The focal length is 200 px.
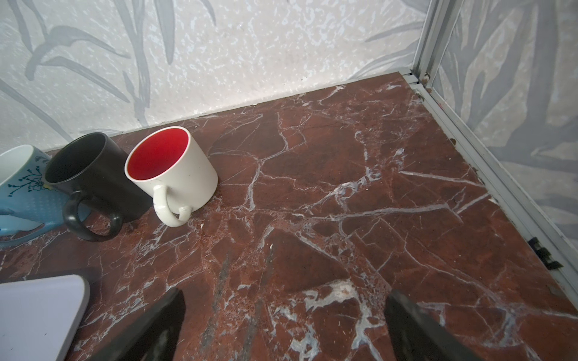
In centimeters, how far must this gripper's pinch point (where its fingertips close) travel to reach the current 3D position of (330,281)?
12.9

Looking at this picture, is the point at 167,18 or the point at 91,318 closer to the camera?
the point at 91,318

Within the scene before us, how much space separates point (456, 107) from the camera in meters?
0.35

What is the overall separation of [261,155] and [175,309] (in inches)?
10.03

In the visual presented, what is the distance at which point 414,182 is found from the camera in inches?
9.66

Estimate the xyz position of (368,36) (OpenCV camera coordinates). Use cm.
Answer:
(15.8, -24.7, 36.7)

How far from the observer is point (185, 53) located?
14.84 inches

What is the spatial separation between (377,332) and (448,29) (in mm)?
432

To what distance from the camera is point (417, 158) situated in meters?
0.26

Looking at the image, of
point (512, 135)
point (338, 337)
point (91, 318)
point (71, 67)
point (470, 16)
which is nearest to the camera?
point (338, 337)

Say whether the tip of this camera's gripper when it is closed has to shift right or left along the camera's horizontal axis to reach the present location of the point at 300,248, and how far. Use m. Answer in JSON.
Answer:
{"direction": "right", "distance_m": 0.023}

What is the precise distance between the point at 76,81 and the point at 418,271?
638 millimetres

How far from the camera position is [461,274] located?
0.611ft

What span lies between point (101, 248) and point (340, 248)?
0.33 meters

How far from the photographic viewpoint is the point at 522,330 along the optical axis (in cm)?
15.9

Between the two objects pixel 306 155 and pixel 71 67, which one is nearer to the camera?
pixel 306 155

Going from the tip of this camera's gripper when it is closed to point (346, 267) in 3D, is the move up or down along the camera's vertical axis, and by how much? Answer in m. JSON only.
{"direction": "down", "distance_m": 0.032}

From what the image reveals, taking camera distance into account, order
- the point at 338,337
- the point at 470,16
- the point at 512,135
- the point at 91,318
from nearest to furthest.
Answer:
the point at 338,337 → the point at 91,318 → the point at 512,135 → the point at 470,16

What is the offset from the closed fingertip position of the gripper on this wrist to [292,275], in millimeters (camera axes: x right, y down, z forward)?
(12, 42, 121)

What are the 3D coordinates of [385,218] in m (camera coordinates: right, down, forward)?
(0.117, 0.039, 0.229)

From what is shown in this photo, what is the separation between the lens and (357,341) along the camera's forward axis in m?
0.17

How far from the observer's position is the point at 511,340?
0.16 meters

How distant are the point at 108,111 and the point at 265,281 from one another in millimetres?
503

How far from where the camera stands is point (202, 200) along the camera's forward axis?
280mm

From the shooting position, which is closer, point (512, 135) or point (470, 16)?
point (512, 135)

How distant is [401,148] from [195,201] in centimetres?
28.6

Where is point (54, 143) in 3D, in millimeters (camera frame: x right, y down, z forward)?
(-569, -92, 510)
